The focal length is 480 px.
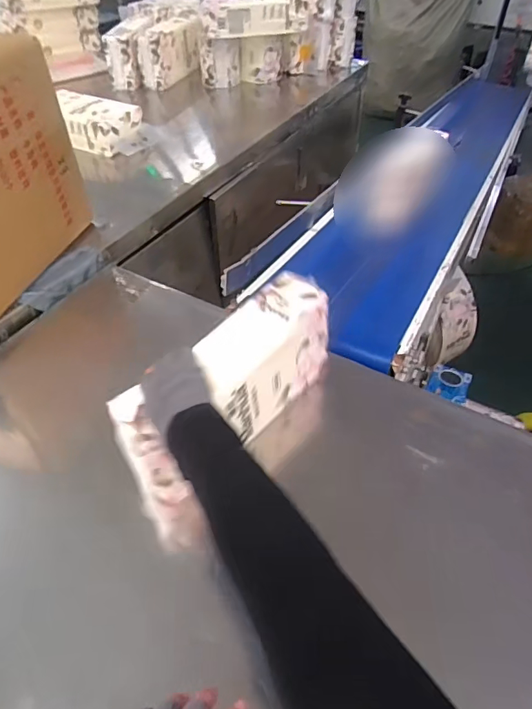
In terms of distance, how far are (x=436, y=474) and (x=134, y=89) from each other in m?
1.58

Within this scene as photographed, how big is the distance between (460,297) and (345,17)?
1.04 meters

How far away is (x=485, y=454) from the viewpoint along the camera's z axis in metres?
0.69

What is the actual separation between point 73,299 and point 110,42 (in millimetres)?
1073

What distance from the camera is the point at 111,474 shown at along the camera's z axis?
0.69 meters

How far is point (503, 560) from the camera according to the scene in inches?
23.53

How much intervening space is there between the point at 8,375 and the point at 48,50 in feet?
5.10

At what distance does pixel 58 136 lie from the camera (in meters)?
0.89

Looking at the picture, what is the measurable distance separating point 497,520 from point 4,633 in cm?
62.0

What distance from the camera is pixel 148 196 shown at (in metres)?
1.15

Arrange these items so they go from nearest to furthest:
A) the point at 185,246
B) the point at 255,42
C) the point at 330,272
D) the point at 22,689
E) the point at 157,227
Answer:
the point at 22,689, the point at 330,272, the point at 157,227, the point at 185,246, the point at 255,42

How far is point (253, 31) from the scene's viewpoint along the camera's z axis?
148.6 centimetres

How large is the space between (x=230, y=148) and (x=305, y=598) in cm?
166.4

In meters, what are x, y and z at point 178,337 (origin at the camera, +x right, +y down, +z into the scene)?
(-0.158, -0.031, 0.858)

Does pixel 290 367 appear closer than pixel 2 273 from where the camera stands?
Yes

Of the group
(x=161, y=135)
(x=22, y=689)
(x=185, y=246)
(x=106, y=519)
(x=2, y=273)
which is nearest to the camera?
(x=22, y=689)

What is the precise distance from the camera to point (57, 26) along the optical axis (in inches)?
69.66

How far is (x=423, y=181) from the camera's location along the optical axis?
108.5cm

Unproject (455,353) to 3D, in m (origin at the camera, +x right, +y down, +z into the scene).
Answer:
(0.618, -0.003, 1.550)

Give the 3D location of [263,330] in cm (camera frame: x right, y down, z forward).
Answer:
(-0.3, -3.3, 64.4)

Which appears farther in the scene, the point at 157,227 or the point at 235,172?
the point at 235,172

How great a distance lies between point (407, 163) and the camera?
1107mm

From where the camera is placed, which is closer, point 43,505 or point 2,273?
point 43,505
